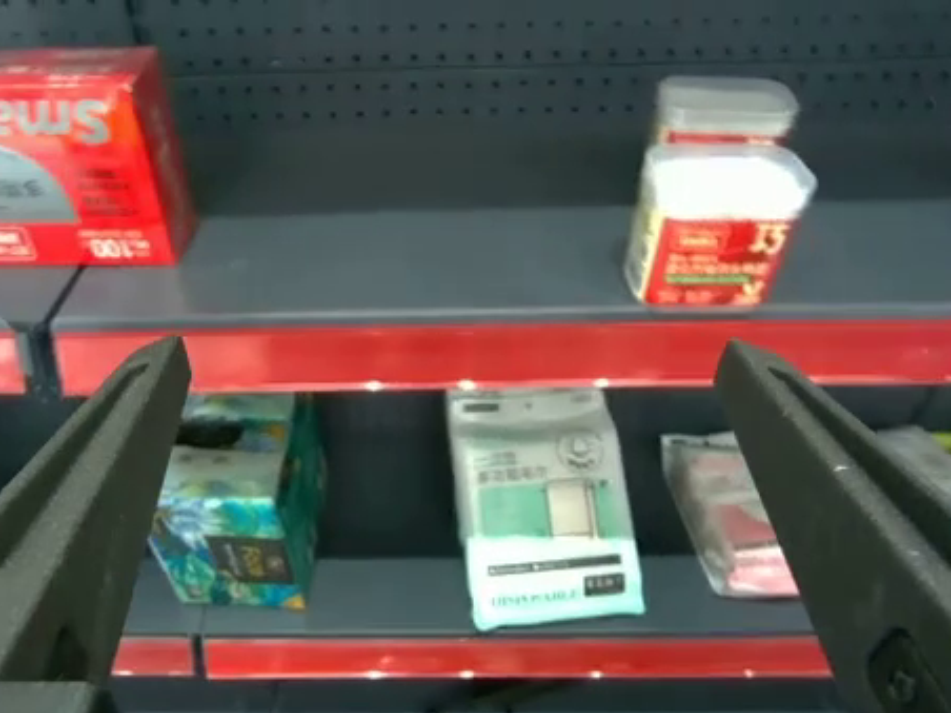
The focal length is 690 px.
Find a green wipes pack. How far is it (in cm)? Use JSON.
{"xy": [543, 507], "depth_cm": 70.7}
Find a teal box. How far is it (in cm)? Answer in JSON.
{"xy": [245, 480], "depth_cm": 59.0}
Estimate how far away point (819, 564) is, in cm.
9.7
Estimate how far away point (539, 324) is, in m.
0.413
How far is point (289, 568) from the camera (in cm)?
65.0
